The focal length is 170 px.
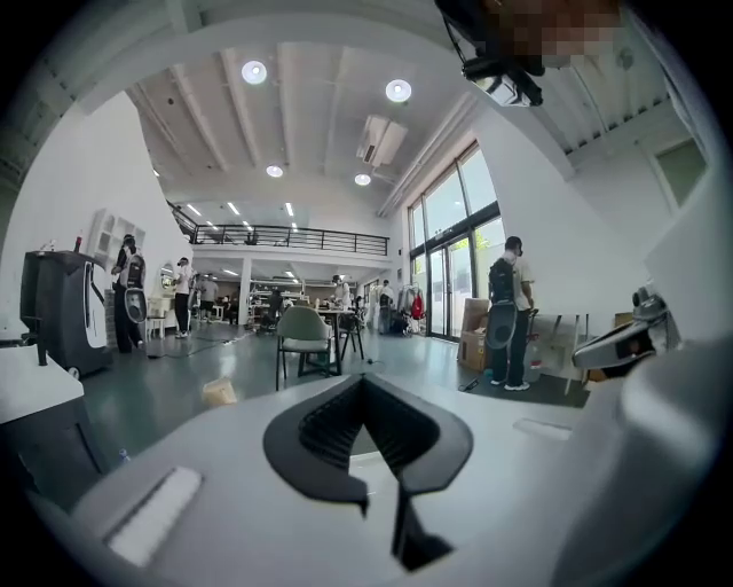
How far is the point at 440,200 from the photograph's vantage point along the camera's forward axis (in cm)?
430.3

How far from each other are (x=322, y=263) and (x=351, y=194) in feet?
10.357

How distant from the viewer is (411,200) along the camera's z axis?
534.6 centimetres

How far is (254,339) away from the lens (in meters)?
3.230

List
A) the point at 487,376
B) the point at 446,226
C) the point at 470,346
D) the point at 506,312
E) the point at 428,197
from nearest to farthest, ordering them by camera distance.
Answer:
the point at 506,312
the point at 487,376
the point at 470,346
the point at 446,226
the point at 428,197

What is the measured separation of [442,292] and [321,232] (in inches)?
185.29

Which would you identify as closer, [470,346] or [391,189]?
[470,346]

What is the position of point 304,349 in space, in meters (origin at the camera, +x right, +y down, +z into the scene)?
(-0.542, 0.514, 1.431)

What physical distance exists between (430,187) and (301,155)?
14.924 feet

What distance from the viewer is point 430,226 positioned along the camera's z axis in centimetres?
476.5

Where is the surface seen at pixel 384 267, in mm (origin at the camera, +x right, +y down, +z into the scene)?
(714, -889, 6631)

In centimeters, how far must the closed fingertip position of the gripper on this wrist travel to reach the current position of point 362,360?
251.8

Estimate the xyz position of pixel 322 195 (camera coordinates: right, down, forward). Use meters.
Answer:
(-1.705, -3.748, 6.214)

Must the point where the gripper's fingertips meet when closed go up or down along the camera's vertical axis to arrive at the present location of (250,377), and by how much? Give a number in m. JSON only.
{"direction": "down", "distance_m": 0.855}

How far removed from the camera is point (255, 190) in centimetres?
547.1

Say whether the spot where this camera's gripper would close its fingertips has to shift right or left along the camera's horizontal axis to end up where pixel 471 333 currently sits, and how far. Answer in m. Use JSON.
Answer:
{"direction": "right", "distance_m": 1.452}

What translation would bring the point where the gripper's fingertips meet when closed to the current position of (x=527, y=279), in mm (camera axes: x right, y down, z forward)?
(1590, -167, 1236)

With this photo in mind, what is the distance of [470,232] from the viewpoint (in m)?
3.264

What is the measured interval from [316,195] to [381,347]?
6.065m

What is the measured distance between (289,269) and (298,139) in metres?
4.698

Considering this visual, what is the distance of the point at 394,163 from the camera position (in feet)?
16.066

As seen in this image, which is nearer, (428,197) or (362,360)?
(362,360)

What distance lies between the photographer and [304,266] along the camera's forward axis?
21.037 feet

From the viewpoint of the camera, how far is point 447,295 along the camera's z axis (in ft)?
12.946

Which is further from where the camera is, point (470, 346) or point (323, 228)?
point (323, 228)

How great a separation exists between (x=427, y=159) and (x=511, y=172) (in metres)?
2.724

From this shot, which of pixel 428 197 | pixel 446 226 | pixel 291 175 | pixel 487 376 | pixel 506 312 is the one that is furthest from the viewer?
pixel 291 175
